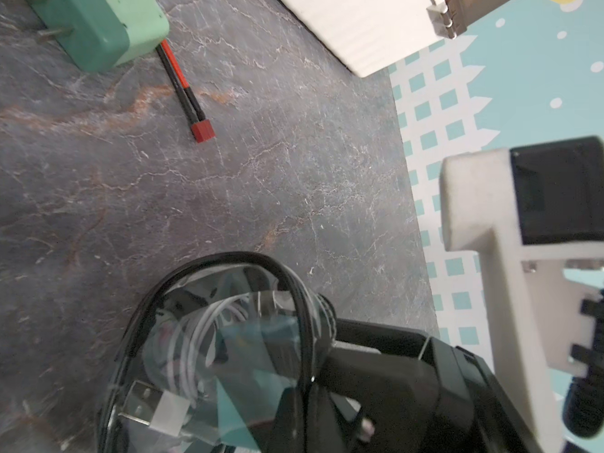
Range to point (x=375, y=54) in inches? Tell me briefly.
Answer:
Close to 15.7 inches.
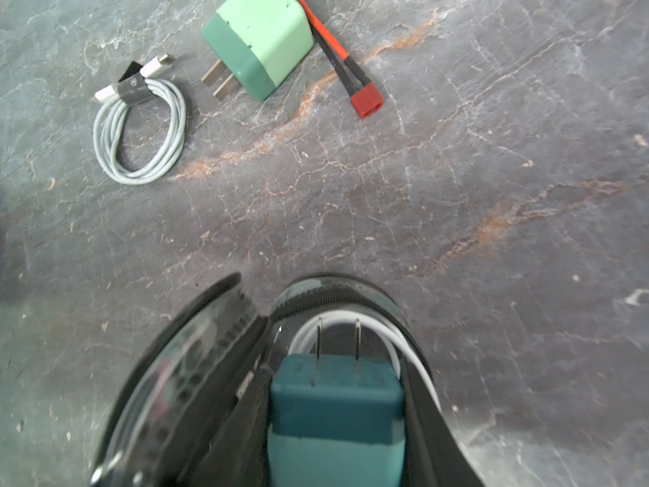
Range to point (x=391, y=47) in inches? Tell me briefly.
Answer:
Close to 5.6 inches.
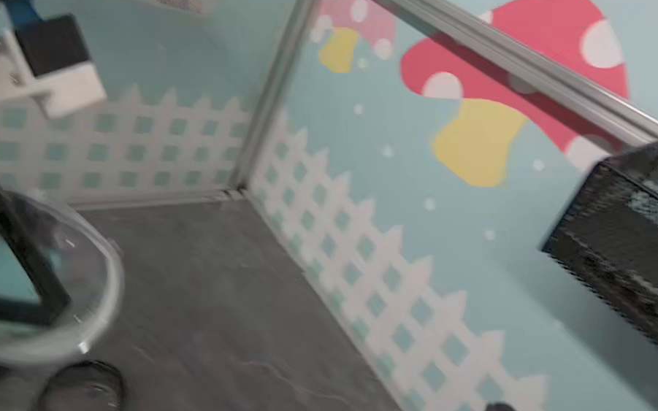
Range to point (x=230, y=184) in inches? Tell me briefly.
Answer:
Close to 37.4 inches.
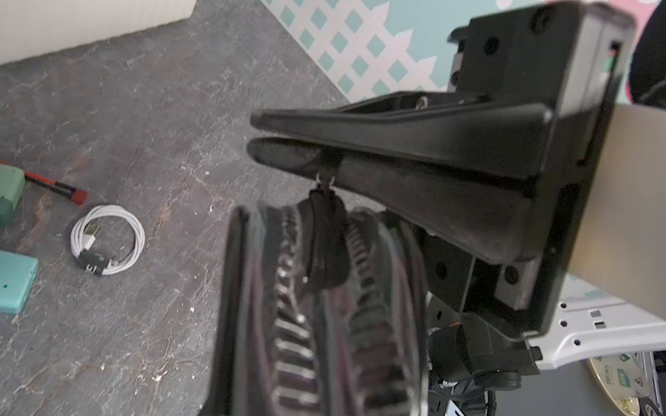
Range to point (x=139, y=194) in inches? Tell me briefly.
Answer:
Close to 15.0 inches.
